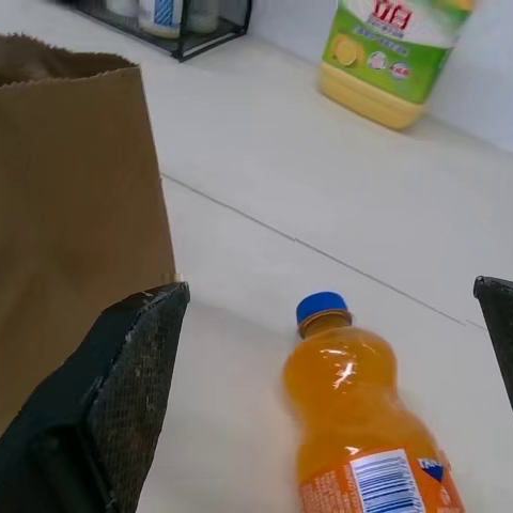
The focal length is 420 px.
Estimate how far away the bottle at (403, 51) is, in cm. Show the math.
True span: about 13.5 cm
Opposite edges: (335, 18), (441, 69)
Span in the image = sqrt((441 - 335)^2 + (69 - 18)^2) = 118 px
Depth = focal length * true span / span in the image = 420 * 13.5 / 118 = 48.1 cm
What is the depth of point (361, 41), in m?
0.478
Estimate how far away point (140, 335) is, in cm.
7.4
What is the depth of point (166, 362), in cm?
8.7
